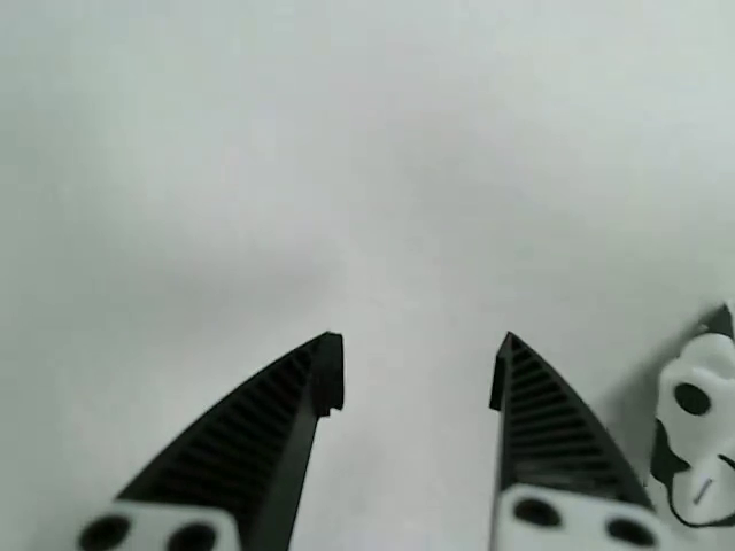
> Range to the surface at 330,517? Give it in cm. Roughly is fine.
around 21 cm
> Between the surface at 602,412 and the surface at 650,122, what's the distance? Give it in cm. Roughly is fine.
around 11 cm
> Calculate the distance from the surface at 284,56 to the surface at 330,517. Give it in cm. Roughly is fine.
around 19 cm
> I'm checking: the surface at 602,412 further than 40 cm from the camera? Write 1 for yes and 0 for no.
0
> Estimate the distance from the camera to the surface at 414,374. Give it in cm. Roughly is fine.
around 20 cm
